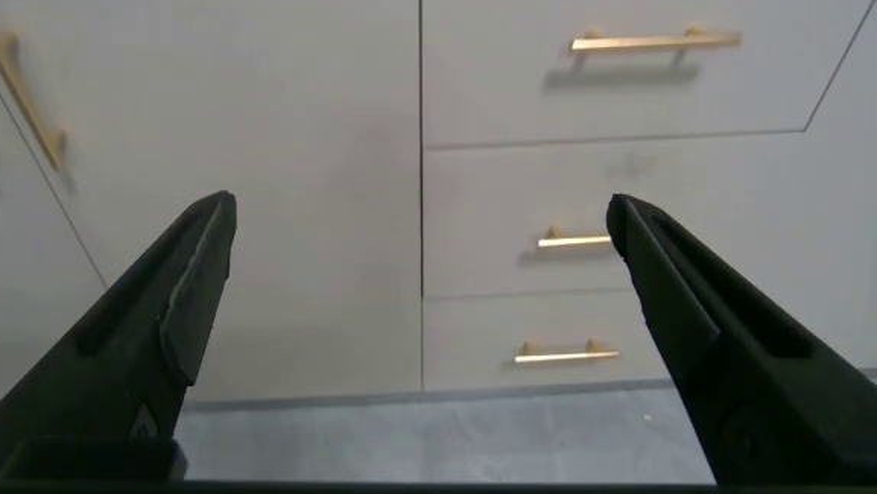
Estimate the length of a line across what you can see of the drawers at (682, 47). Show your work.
Physical size ≈ 38.0 cm
Opposite edges: (424, 47), (845, 47)
Size in pixels = 845 - 424 = 421 px
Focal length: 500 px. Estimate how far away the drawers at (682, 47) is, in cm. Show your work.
Distance = focal length · physical size / size in pixels = 500 · 38.0 / 421 = 45.1 cm
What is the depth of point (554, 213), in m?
0.545
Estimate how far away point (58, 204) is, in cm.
52.4
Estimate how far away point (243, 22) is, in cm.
41.0
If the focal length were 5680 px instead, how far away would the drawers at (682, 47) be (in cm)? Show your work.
Distance = focal length · physical size / size in pixels = 5680 · 38.0 / 421 = 512.7 cm
